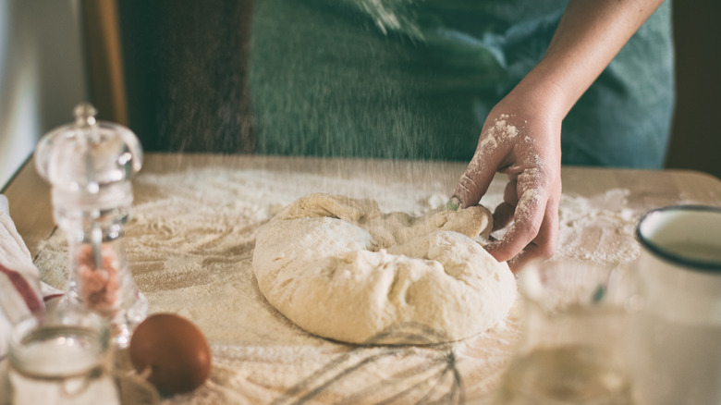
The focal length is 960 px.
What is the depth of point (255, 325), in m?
0.713
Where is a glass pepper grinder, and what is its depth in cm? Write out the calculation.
Location: (95, 213)
Edges: (79, 105), (117, 346)
Apparent span = sqrt((117 - 79)**2 + (346 - 105)**2) = 244 px
Real span ~ 16.0 cm
Distance from the camera = focal length * real span / apparent span = 960 * 16.0 / 244 = 63.0 cm
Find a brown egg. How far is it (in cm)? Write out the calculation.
Location: (171, 352)
Edges: (140, 324), (202, 382)
Apparent span = sqrt((202 - 140)**2 + (382 - 324)**2) = 85 px
Real span ~ 5.4 cm
Distance from the camera = focal length * real span / apparent span = 960 * 5.4 / 85 = 61.0 cm
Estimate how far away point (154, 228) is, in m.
0.883
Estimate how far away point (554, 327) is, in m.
0.533
